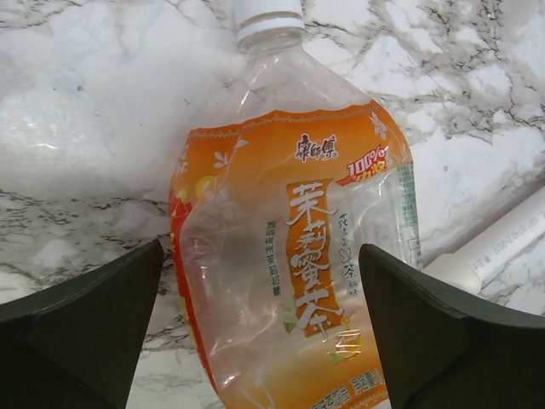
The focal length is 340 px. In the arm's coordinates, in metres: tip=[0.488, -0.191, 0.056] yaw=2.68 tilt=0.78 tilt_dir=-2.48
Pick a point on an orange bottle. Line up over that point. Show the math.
Orange bottle: pixel (289, 256)
Going straight down, the gripper lands at: (260, 250)
Error right in the image ≈ 0.007 m
Error up in the image ≈ 0.001 m
Image right, in the arm's axes = (cos(yaw), sin(yaw)) = (cos(2.68), sin(2.68)) = (-0.895, 0.445)
Image up, in the arm's axes = (-sin(yaw), cos(yaw)) = (-0.445, -0.895)
Move = error right × image right + error up × image up = 0.007 × (-0.895, 0.445) + 0.001 × (-0.445, -0.895) = (-0.007, 0.002) m
Target = tip + move = (0.488, -0.191) + (-0.007, 0.002) = (0.481, -0.189) m
Distance to move = √((-0.007)² + 0.002²) = 0.007 m
Already lined up (within 0.02 m)? 0.007 < 0.02, so yes
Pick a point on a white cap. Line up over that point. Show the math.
White cap: pixel (268, 13)
Going straight down, the gripper lands at: (260, 250)
Error right in the image ≈ 0.010 m
Error up in the image ≈ 0.104 m
Image right, in the arm's axes = (cos(yaw), sin(yaw)) = (cos(2.68), sin(2.68)) = (-0.895, 0.445)
Image up, in the arm's axes = (-sin(yaw), cos(yaw)) = (-0.445, -0.895)
Move = error right × image right + error up × image up = 0.010 × (-0.895, 0.445) + 0.104 × (-0.445, -0.895) = (-0.055, -0.089) m
Target = tip + move = (0.488, -0.191) + (-0.055, -0.089) = (0.433, -0.280) m
Distance to move = √((-0.055)² + (-0.089)²) = 0.105 m
Already lined up (within 0.02 m)? 0.105 ≥ 0.02, so no
